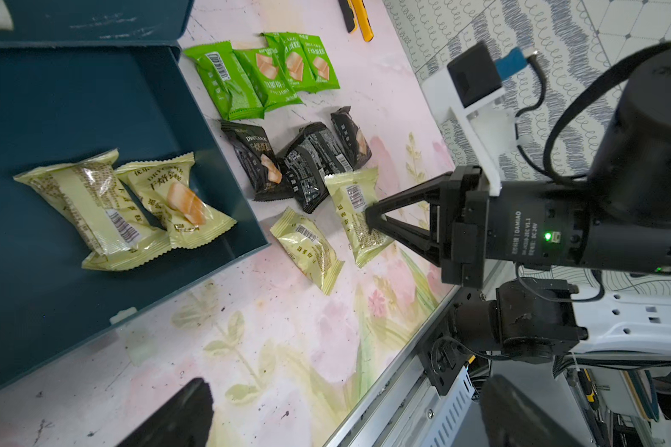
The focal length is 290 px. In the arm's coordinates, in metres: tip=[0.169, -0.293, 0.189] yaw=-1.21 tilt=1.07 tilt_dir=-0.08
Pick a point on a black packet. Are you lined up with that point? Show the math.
Black packet: at (247, 137)
Spot straight below the gripper: (210, 384)
Gap right in the picture ≈ -0.013 m (measured in the arm's xy plane; from this camera angle, the point appears right of the landing spot)
Gap up in the picture ≈ 0.197 m
Picture right, in the arm's axes = (cos(yaw), sin(yaw)) = (cos(-1.21), sin(-1.21)) = (0.353, -0.936)
Picture up, in the arm's axes = (-sin(yaw), cos(yaw)) = (0.936, 0.353)
Move = gap right * picture right + gap up * picture up = -0.013 * (0.353, -0.936) + 0.197 * (0.936, 0.353) = (0.180, 0.082) m
New position = tip + move = (0.169, -0.293) + (0.180, 0.082) = (0.349, -0.211) m
Distance to move = sqrt(0.180^2 + 0.082^2) = 0.198 m
Lined up (within 0.02 m)? 0.198 >= 0.02, so no
